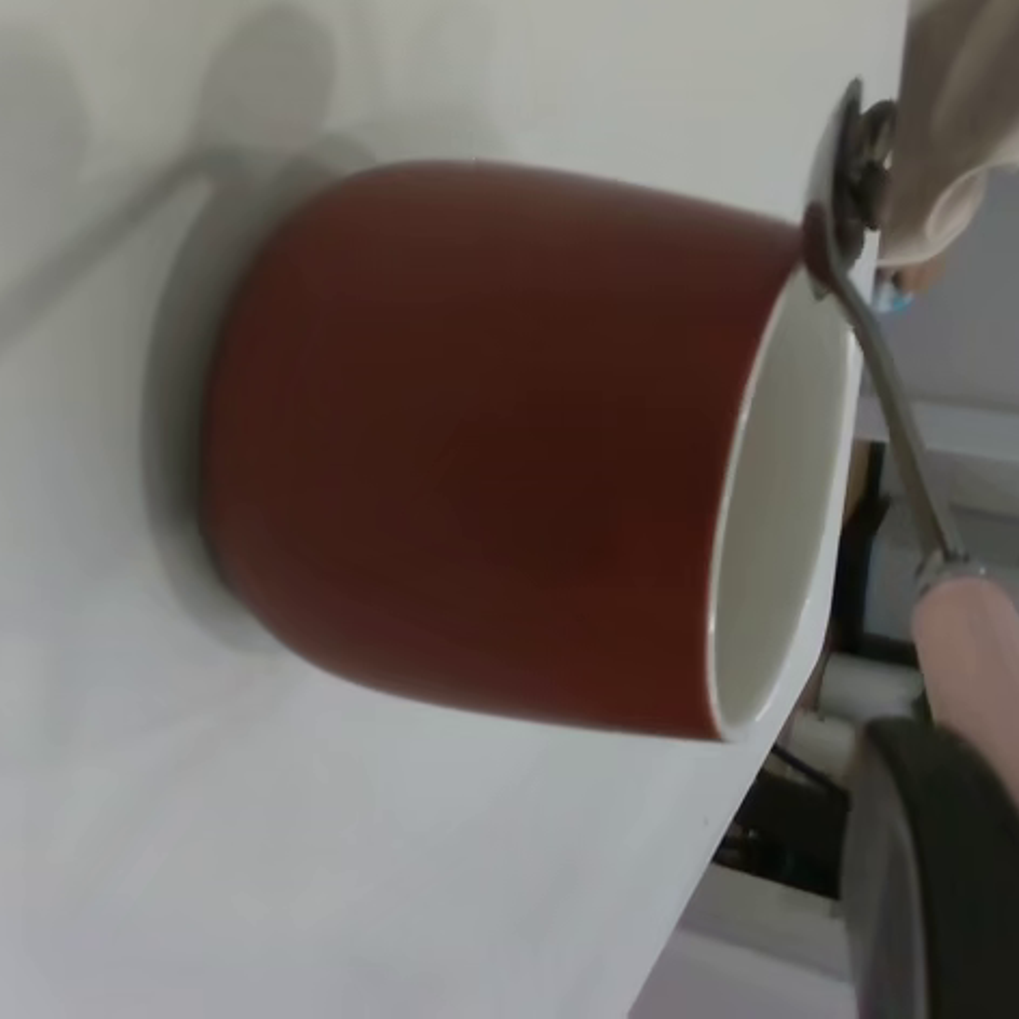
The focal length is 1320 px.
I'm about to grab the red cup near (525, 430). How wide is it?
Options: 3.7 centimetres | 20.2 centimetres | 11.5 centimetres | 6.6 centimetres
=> 11.5 centimetres
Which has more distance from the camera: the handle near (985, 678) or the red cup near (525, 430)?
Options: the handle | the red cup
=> the red cup
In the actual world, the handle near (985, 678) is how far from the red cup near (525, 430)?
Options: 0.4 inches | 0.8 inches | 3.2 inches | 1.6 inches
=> 3.2 inches
